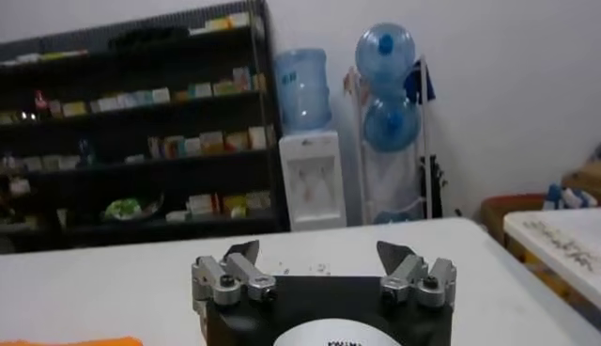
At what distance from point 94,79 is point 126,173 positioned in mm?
595

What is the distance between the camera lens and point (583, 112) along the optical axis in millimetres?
1709

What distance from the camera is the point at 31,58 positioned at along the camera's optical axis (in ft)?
5.969

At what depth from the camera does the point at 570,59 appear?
162.9 centimetres

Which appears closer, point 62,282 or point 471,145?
point 62,282

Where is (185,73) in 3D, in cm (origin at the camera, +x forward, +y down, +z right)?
(180.1, -60.9, -68.9)

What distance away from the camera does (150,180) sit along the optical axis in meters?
1.941

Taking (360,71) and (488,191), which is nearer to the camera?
(360,71)

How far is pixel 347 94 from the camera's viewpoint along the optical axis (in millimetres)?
1785

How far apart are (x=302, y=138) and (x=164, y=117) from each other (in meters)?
0.896

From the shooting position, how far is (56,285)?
470 millimetres

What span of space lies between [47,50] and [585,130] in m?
3.203

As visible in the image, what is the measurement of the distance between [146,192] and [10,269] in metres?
1.512

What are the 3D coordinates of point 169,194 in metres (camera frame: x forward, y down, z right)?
(1.957, 0.102, -0.849)

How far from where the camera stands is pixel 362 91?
154.9cm

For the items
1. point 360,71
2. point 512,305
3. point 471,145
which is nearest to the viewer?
point 512,305

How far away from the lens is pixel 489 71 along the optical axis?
168.9cm

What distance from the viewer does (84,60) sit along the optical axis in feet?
5.780

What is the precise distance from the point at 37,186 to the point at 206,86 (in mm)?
1375

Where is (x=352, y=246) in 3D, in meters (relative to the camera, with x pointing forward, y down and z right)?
(0.455, 0.101, 0.073)

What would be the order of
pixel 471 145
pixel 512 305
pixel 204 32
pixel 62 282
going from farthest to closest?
1. pixel 471 145
2. pixel 204 32
3. pixel 62 282
4. pixel 512 305

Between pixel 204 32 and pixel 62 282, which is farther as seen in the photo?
pixel 204 32

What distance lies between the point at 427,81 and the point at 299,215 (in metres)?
0.928
